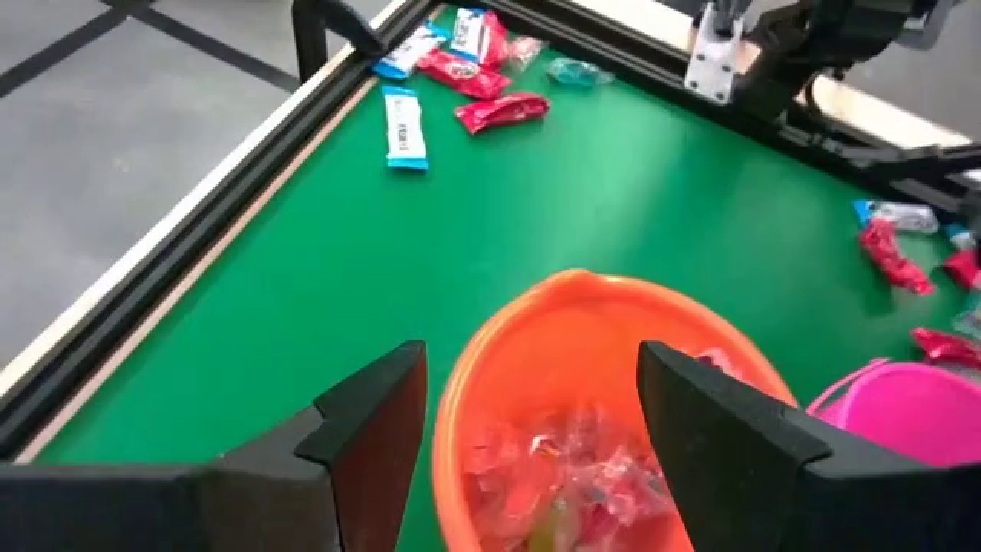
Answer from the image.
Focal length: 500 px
Operator: Measured from the gripper's fingertips, which is farther: the pink bucket @ (908, 405) or the red candy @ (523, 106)?
Robot: the red candy
Operator: Say left or right: where is the gripper relative to the orange bucket @ (549, 354) in the picture?
Robot: left
Operator: Compared to the orange bucket @ (549, 354), which way vertically is the red candy in the image, down or up?
Robot: up
